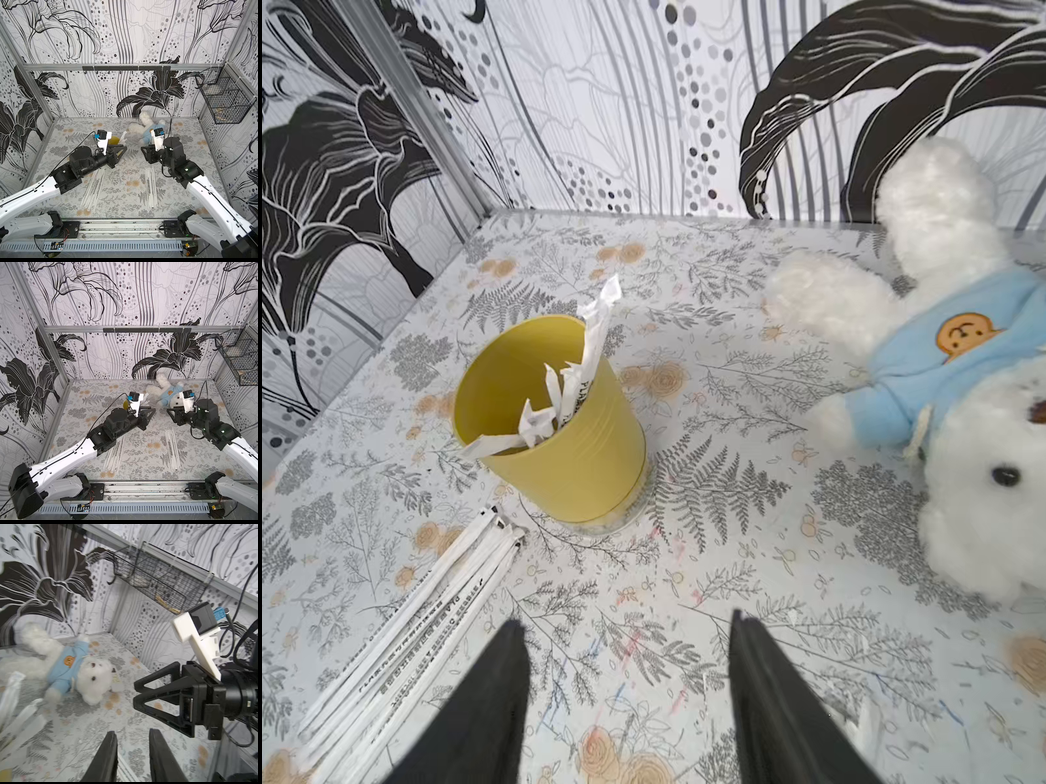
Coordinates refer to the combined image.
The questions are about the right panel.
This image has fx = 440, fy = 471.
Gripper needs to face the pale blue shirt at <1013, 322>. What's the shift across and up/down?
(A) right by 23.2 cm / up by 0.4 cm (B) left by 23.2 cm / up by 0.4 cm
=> (A) right by 23.2 cm / up by 0.4 cm
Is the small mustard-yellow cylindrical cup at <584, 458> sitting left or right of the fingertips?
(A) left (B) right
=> (A) left
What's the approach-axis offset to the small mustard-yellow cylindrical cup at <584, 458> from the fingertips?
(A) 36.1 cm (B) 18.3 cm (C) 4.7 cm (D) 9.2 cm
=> (B) 18.3 cm
